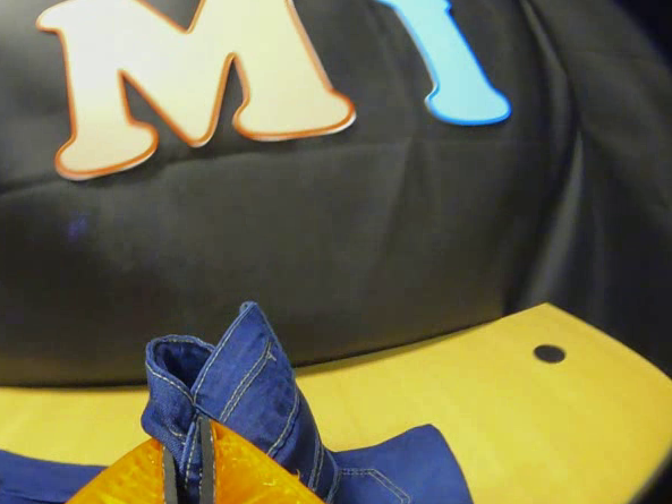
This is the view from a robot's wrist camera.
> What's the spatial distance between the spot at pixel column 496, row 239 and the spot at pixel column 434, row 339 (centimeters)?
Roughly 23.0 centimeters
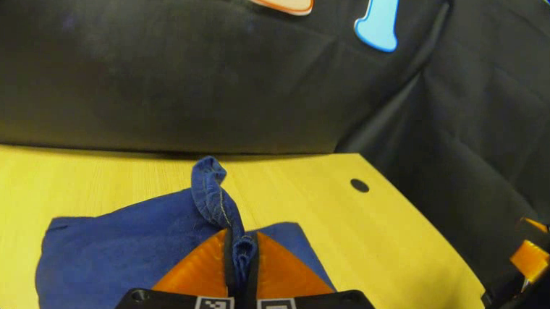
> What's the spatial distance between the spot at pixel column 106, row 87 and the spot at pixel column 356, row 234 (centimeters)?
Roughly 51.4 centimeters
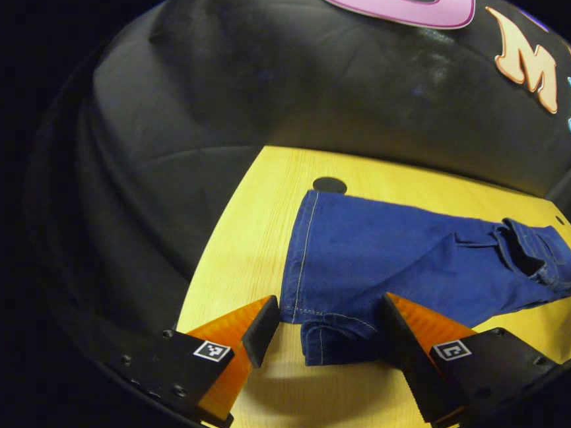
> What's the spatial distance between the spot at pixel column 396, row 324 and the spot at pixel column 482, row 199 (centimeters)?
Roughly 47.3 centimeters
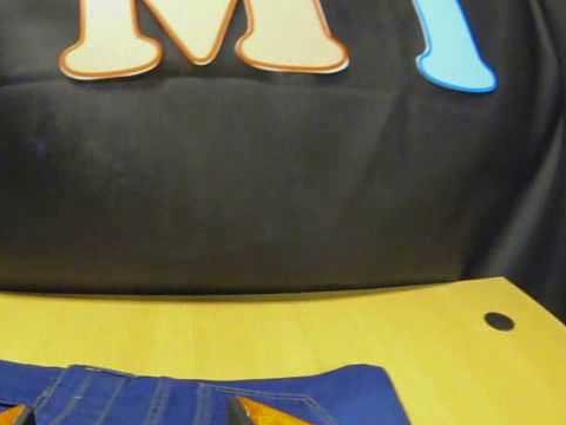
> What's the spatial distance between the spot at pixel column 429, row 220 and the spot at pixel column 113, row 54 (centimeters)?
Roughly 52.9 centimeters
